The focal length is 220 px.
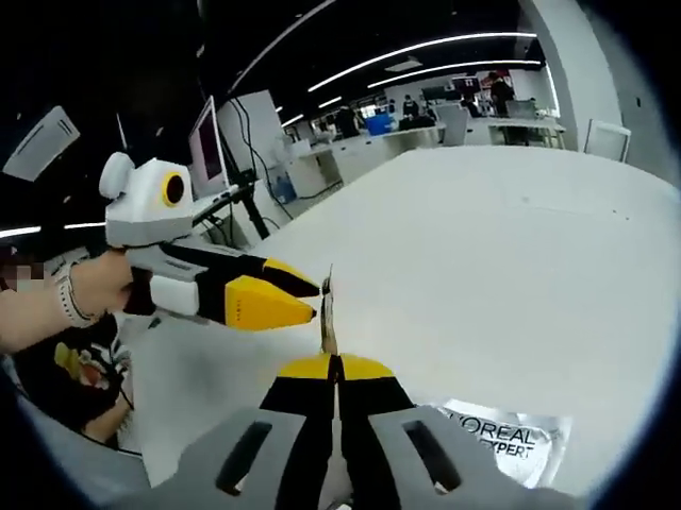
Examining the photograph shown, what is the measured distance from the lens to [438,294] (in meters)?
0.195

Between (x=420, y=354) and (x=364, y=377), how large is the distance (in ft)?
0.293

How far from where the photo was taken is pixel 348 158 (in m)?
2.612

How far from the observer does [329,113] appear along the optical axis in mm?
4776

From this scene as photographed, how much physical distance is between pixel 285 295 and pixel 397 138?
102.27 inches

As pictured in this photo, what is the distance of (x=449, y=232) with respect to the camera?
0.902 ft

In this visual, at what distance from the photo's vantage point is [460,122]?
1446mm

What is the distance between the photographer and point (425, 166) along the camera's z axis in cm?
60.2

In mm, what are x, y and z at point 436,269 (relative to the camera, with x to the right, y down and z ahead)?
(106, 14, 225)

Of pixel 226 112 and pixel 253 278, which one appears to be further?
pixel 226 112

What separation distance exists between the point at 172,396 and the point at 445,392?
11.01 inches

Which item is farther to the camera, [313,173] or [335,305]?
[313,173]

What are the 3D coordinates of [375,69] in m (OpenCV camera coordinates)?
(0.933, -4.602, 4.087)

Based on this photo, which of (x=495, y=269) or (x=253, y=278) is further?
(x=495, y=269)

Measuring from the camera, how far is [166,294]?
10.1 centimetres

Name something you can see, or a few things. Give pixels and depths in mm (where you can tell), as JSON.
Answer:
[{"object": "sachet", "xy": [328, 317]}, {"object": "table", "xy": [511, 244], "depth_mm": 207}]

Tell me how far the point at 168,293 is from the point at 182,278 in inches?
0.52

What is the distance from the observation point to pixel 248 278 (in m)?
0.125
